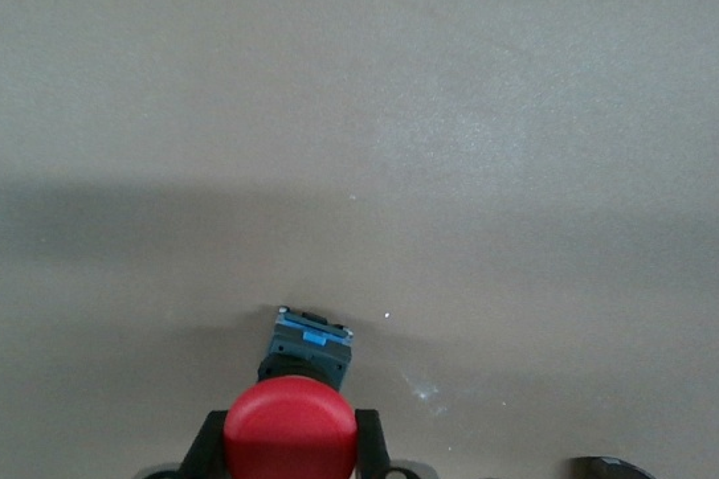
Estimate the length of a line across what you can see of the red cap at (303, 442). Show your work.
Real size ≈ 3.5 cm
Edges: (225, 442), (355, 442)
Size in the image = 355 - 225 = 130 px
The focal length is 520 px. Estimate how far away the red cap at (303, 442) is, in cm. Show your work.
Depth = focal length * real size / size in the image = 520 * 3.5 / 130 = 14.0 cm
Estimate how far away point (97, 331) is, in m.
0.210
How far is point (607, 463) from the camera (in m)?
0.223
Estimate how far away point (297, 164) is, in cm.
20.2
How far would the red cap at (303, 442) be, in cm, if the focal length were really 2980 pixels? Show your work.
Depth = focal length * real size / size in the image = 2980 * 3.5 / 130 = 80.2 cm
